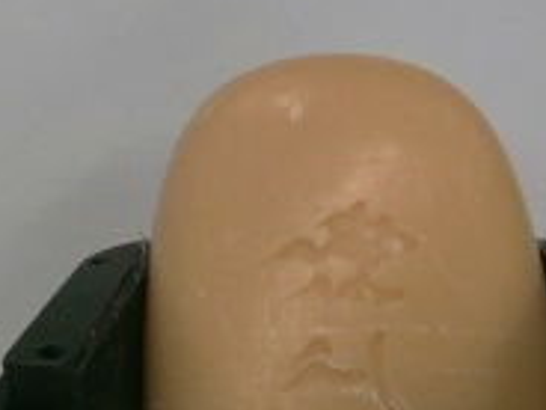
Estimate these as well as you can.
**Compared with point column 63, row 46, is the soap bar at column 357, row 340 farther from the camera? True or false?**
false

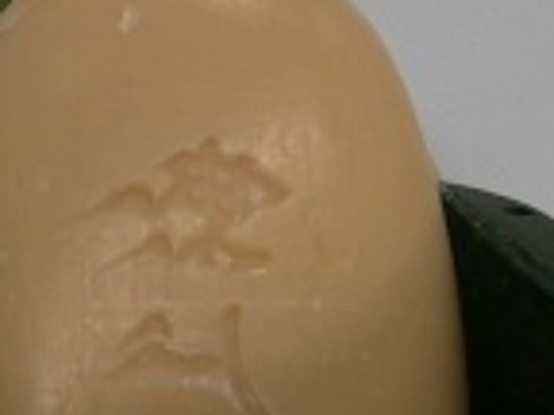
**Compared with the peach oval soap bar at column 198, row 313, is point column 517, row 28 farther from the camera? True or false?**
true

